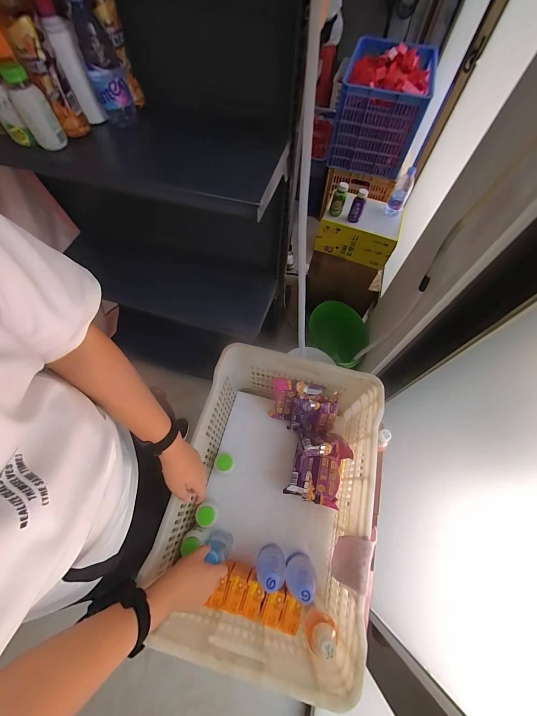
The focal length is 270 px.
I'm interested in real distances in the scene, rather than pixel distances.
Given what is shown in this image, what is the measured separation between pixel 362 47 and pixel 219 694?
3.320 metres

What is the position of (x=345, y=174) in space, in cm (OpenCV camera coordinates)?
(52.9, -125.9, 186.6)

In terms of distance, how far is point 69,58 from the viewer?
0.556 meters

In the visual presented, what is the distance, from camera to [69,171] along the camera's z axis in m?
0.648

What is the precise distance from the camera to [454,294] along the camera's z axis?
0.731 m

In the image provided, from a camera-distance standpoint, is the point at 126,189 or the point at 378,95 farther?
the point at 378,95

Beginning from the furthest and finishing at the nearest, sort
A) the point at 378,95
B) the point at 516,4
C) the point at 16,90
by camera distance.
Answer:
the point at 378,95
the point at 516,4
the point at 16,90

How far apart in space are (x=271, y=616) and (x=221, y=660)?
0.176 meters

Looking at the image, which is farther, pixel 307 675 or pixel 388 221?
pixel 388 221

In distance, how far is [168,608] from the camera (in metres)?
0.457

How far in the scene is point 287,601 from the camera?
0.607 meters

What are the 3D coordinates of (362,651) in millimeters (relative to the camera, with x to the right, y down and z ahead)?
(158, 496, 460)

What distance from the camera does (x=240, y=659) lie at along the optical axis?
1.521 feet

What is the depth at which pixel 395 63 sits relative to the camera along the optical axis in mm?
1588

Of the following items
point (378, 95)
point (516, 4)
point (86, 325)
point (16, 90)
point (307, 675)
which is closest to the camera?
point (86, 325)

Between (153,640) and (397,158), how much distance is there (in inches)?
90.52

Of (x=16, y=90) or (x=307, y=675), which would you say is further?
(x=16, y=90)

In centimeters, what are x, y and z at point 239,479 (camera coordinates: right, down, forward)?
(-8.5, 36.1, 80.7)

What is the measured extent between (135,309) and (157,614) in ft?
3.010

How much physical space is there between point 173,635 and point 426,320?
0.973 m

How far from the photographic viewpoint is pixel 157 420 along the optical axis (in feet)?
1.530

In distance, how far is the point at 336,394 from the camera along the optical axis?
2.558 feet

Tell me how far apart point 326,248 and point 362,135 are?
0.874 metres
